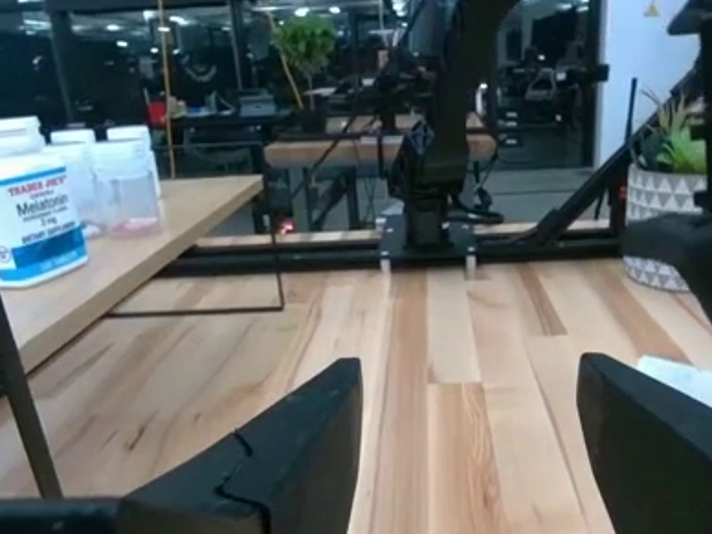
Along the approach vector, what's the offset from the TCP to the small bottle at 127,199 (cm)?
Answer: 29.5 centimetres
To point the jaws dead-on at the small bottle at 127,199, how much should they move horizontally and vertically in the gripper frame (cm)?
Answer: left by 20.3 centimetres, down by 2.9 centimetres
